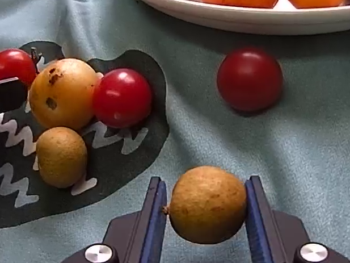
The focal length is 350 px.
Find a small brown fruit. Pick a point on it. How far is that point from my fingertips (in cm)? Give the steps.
Where the fingertips would meet: pixel (210, 195), depth ≈ 12.9 cm
Small brown fruit: pixel (207, 205), depth ≈ 10.4 cm
Forward = object depth − fingertip depth = 10.4 − 12.9 = -2.5 cm
Right of the fingertips ≈ -0.1 cm
Down from the fingertips ≈ -0.4 cm
Total distance = √(forward² + right² + down²) = √((-2.5)² + (-0.1)² + (-0.4)²) = 2.5 cm
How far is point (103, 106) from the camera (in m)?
0.159
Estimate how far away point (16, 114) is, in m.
0.194
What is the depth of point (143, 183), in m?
0.152
